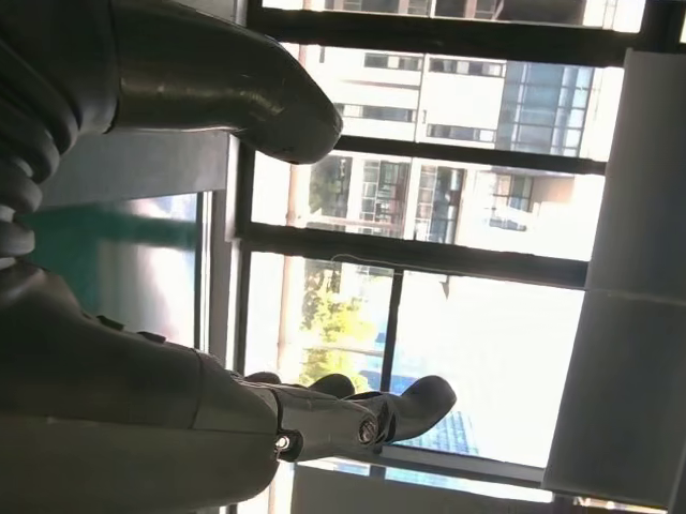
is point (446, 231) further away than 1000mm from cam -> Yes
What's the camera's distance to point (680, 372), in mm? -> It's 1522mm away.
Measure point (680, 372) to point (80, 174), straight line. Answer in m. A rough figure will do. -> Around 1.81m.
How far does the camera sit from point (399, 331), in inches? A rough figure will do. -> Somewhere near 76in.
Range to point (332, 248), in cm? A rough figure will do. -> It's roughly 186cm from the lens.
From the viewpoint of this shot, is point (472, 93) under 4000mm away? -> Yes
